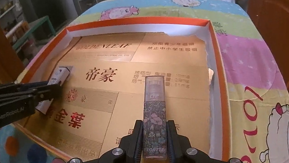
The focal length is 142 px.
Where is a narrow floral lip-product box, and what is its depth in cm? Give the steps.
Location: (155, 114)
Edges: (143, 118), (166, 118)
Size in the image = 166 - 143 = 23 px
True size: about 2.0 cm
Distance = focal length * true size / size in the image = 142 * 2.0 / 23 = 12.3 cm
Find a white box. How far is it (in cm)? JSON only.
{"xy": [59, 75], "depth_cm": 17.3}
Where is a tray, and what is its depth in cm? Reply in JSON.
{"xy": [215, 59], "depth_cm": 15.8}
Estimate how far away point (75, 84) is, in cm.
17.7
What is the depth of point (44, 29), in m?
1.743
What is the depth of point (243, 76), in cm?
16.7
